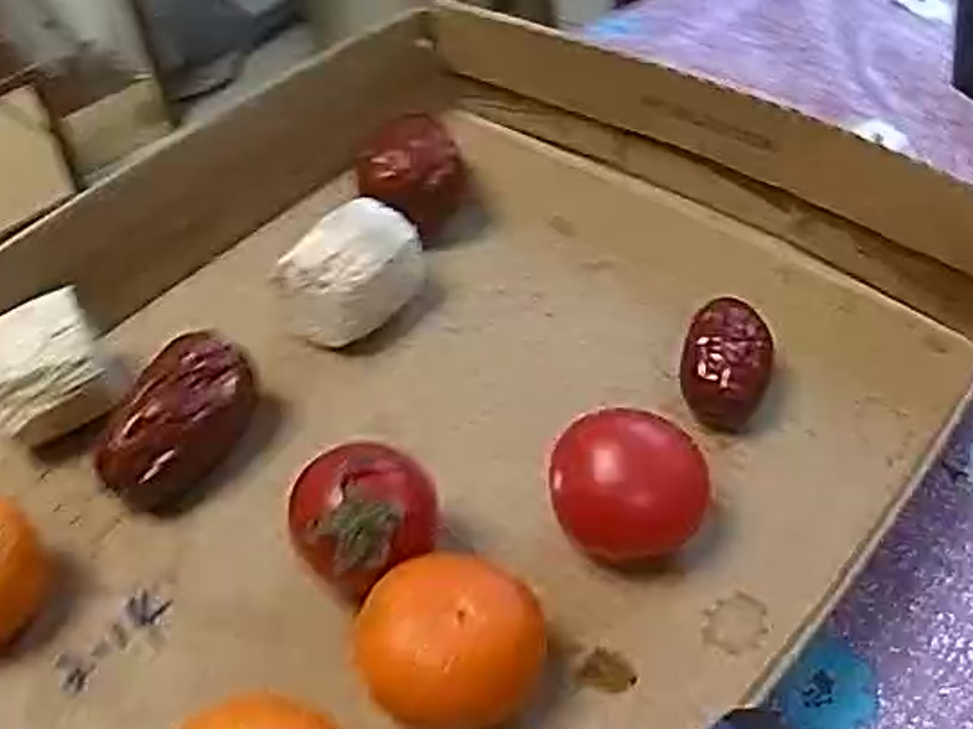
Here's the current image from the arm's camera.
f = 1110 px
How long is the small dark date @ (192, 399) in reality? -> I make the small dark date @ (192, 399) about 42 millimeters.
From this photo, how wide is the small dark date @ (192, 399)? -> My estimate is 26 millimeters.
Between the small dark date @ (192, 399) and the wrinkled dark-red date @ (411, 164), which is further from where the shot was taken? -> The wrinkled dark-red date is further.
